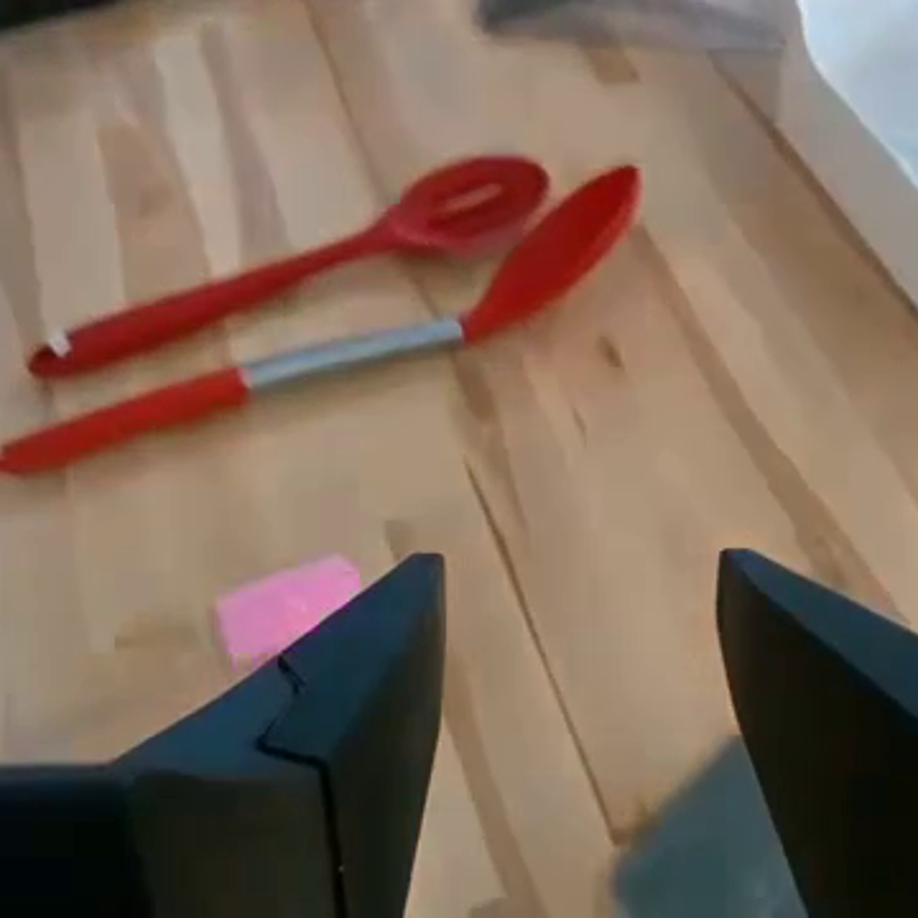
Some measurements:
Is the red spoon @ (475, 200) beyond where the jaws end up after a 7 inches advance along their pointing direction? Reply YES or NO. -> YES.
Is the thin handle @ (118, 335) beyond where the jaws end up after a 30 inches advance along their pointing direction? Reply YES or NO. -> NO.
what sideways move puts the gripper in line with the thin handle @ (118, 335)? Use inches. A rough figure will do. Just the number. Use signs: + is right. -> -8
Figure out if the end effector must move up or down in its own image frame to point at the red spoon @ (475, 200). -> up
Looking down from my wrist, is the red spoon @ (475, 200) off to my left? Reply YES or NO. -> YES.
